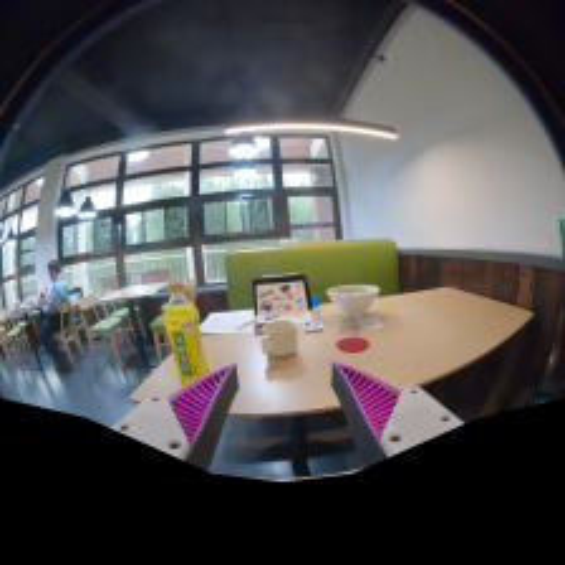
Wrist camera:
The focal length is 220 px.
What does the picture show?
It shows an open gripper in front of a wooden table with a bottle, a mug, a bowl and other items in a cafe-like room.
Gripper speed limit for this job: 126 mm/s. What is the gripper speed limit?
126 mm/s
Give me the range from the camera to the white bowl seen at (351, 301).
approx. 74 cm
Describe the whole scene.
A gripper with purple-lined fingers faces a light wooden table in a cafe-like room. On the table are a yellow bottle, a white mug, a white bowl, a red disc, some papers and a dark-framed item covered in pictures. Behind it are a green bench seat, large windows, and a person seated at another table on the left.
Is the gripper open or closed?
The gripper is open.
